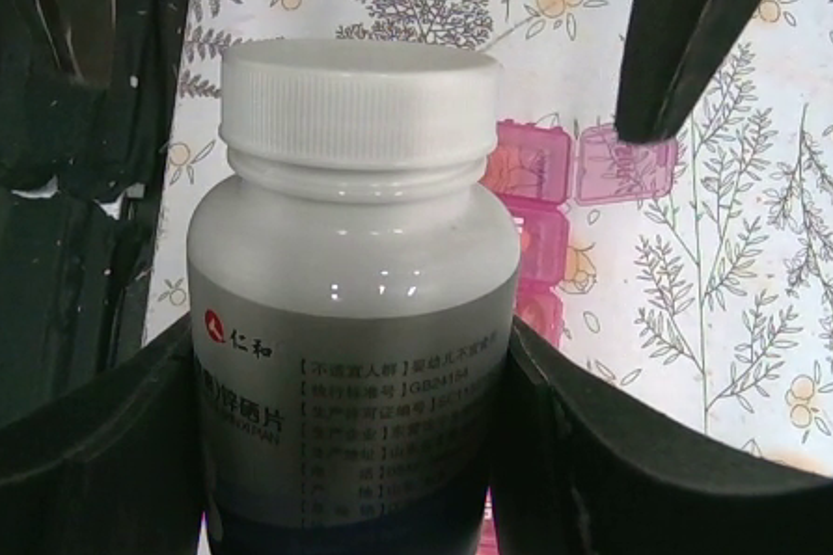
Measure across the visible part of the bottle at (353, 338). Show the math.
Actual span ≈ 4.6 cm
Edges: (192, 338), (507, 338)
Span in pixels = 507 - 192 = 315 px
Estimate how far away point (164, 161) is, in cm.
27.0
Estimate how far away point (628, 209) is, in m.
0.28
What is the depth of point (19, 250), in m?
0.26
